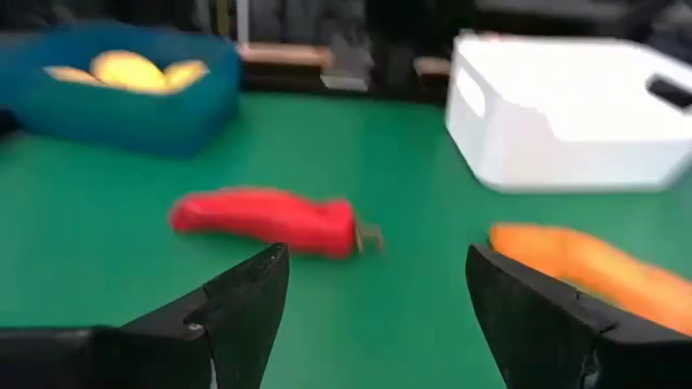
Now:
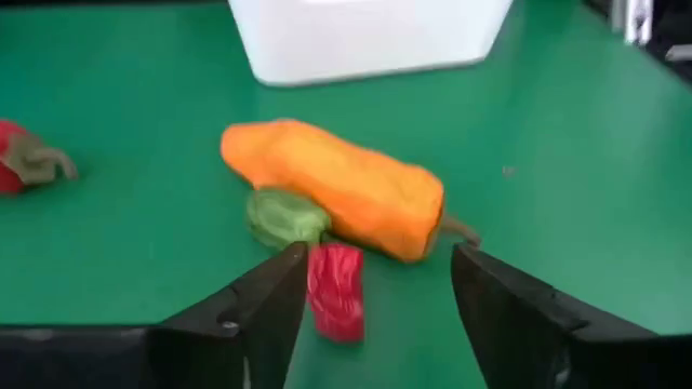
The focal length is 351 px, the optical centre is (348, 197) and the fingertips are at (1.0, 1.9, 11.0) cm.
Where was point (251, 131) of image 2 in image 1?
[531, 232]
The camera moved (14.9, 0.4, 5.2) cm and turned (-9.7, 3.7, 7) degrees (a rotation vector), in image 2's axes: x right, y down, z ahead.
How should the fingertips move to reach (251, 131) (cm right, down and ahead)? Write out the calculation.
Same point in image 1: (531, 232)
Lens distortion: small
Corrected for the turn = (531, 232) rotated by (9.7, -3.7, -7) degrees = (503, 152)
Shift in x = 503 − 251 = 252 px
Pixels from centre = 503 − 348 = 155 px
Depth = (focal length × move right − pixels from centre × move ahead) / shift = (351 × 14.9 − 155 × 5.2) / 252 = (5229.9 − 806) / 252 = 4423.9 / 252 = 17.6 cm
Right of the camera = (x − centre x) × depth / focal length = (251 − 348) × 17.6 / 351 = -4.9 cm
Down from the camera = (y − centre y) × depth / focal length = (131 − 197) × 17.6 / 351 = -3.3 cm
Offset = (right, down, depth) − fingertips = (-4.9, -3.3, 17.6) − (1.0, 1.9, 11.0) = (-5.9, -5.2, 6.6) cm
Between the fingers? no
